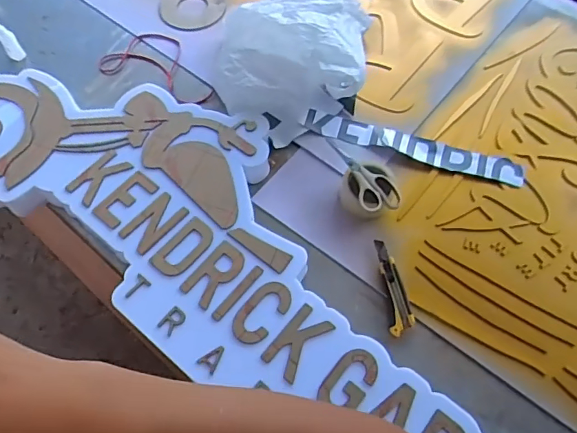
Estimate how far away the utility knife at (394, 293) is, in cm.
82.5
